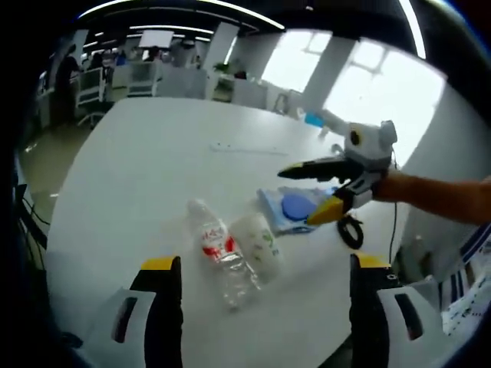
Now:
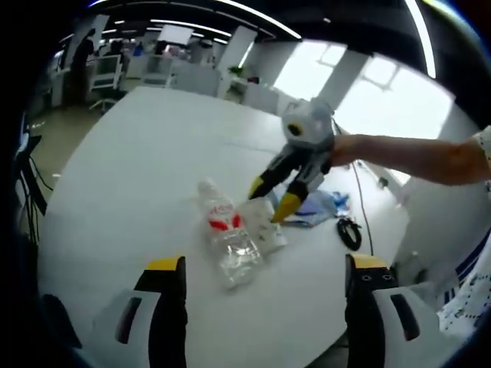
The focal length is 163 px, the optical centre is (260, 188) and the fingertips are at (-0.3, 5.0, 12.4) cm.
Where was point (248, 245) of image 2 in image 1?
[245, 267]
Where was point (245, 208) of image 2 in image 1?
[237, 229]
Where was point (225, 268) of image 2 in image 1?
[224, 290]
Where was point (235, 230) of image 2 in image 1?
[229, 254]
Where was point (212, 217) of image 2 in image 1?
[205, 243]
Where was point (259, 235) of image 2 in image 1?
[254, 256]
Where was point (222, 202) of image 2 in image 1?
[212, 225]
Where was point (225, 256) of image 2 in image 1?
[222, 280]
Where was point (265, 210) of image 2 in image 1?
[258, 228]
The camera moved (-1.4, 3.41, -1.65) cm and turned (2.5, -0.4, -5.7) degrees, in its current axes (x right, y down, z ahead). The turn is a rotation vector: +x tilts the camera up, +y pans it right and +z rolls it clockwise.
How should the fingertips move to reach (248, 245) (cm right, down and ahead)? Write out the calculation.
Match in image 1: (245, 267)
Lens distortion: too large to triangulate
Estimated depth ≈ 21.0 cm
Right of the camera ≈ -1.6 cm
Down from the camera ≈ 7.7 cm
Offset = (right, down, depth) − fingertips = (-1.6, 7.7, 21.0) − (-0.3, 5.0, 12.4) = (-1.3, 2.7, 8.6) cm
Between the fingers? no
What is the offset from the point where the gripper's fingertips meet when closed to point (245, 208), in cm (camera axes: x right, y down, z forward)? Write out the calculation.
Match in image 1: (237, 229)
Lens distortion: small
With the camera's turn undone = (237, 229) rotated by (-2.5, 0.4, 5.7) degrees = (234, 234)
Disparity in y = 234 − 208 = 26 px
Pixels from centre = 234 − 188 = 46 px
Depth = (focal length × move down − pixels from centre × move ahead) ÷ disparity = (163 × 3.41 − 46 × (-1.65)) ÷ 26 = (555.83 − (-75.9)) ÷ 26 = 631.73 ÷ 26 = 24.3 cm
Right of the camera ≈ -2.4 cm
Down from the camera ≈ 3.1 cm
Offset = (right, down, depth) − fingertips = (-2.4, 3.1, 24.3) − (-0.3, 5.0, 12.4) = (-2.1, -1.9, 11.9) cm
Between the fingers? no
